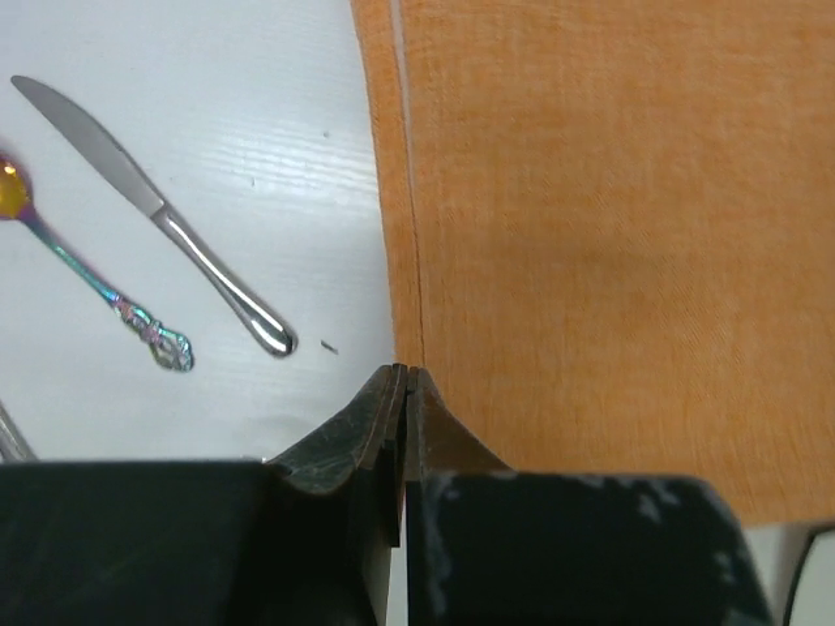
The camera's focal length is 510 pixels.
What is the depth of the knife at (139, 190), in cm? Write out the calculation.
Actual size ≈ 18.6 cm
Endpoints: (33, 78), (293, 353)
Apparent size = √((293 − 33)² + (353 − 78)²) = 378 px
Depth = focal length × actual size ÷ apparent size = 510 × 18.6 ÷ 378 = 25.1 cm
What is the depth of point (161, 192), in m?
0.26
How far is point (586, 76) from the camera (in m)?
0.24
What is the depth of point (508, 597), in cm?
2.9
